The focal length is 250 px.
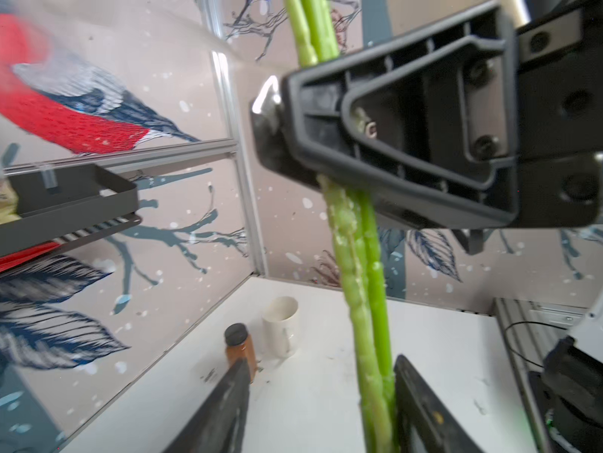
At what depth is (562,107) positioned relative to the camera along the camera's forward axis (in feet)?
0.24

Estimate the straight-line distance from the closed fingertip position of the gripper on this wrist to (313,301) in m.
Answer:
0.65

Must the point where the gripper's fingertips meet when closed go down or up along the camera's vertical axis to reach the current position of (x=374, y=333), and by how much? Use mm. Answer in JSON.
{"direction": "up", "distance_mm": 19}

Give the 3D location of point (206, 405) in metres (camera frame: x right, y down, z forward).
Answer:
(-0.026, 0.046, 0.073)

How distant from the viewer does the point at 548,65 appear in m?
0.08

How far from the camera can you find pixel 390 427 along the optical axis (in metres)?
0.08

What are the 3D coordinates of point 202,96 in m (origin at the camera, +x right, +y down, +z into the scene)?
(-0.270, -0.336, 0.716)

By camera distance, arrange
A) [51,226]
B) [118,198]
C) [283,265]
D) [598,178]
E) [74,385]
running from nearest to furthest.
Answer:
[598,178] < [51,226] < [118,198] < [74,385] < [283,265]

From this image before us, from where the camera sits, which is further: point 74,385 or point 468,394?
point 74,385

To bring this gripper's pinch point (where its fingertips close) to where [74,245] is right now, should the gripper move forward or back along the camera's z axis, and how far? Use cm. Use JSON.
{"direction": "forward", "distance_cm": 27.9}

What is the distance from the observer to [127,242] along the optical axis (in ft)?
1.92

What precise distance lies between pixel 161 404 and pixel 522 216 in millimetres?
628

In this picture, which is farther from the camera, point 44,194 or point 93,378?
point 93,378

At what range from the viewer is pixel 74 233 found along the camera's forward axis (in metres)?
0.37

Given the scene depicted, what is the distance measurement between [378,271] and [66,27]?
68.2 centimetres

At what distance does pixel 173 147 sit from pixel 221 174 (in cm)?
18.2

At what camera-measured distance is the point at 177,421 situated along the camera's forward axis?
0.47 meters

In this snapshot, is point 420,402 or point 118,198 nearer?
point 420,402

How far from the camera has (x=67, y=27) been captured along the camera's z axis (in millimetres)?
473

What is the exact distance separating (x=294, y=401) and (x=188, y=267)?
43.1 cm

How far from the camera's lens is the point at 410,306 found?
2.117 feet

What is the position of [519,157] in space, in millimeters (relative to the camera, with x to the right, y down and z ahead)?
(73, -22, 80)

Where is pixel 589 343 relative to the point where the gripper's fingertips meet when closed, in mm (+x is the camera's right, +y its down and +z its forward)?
(348, 86, 194)

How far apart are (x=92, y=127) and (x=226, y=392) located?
619mm

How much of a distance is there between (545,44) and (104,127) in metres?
0.67

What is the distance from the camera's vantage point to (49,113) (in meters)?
0.46

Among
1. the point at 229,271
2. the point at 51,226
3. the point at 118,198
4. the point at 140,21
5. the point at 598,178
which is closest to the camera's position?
the point at 598,178
